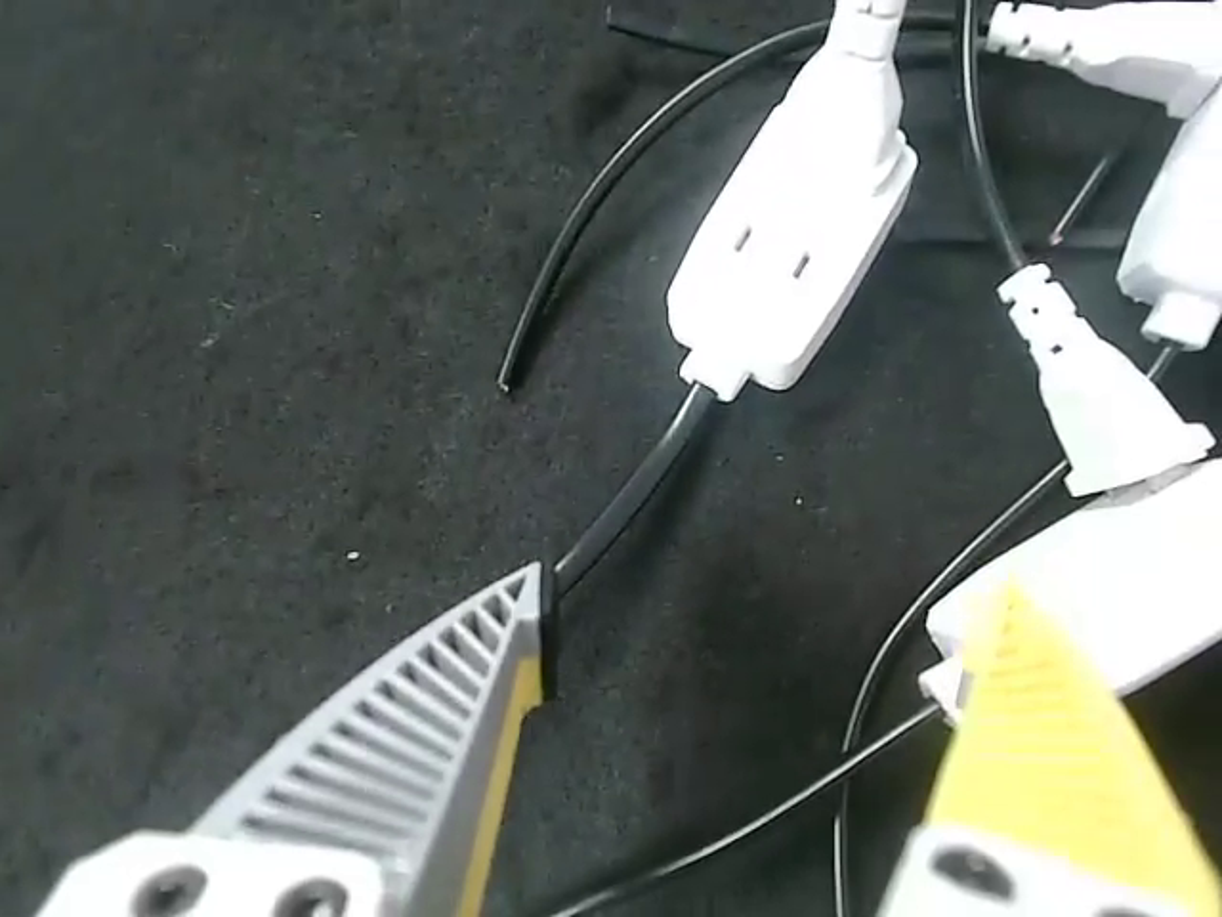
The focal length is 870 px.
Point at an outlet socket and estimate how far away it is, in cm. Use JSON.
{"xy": [793, 209], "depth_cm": 15.9}
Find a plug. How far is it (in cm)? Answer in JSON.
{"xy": [1100, 392], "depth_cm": 14.2}
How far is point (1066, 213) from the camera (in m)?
0.174
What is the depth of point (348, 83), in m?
0.212
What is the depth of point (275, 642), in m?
0.178
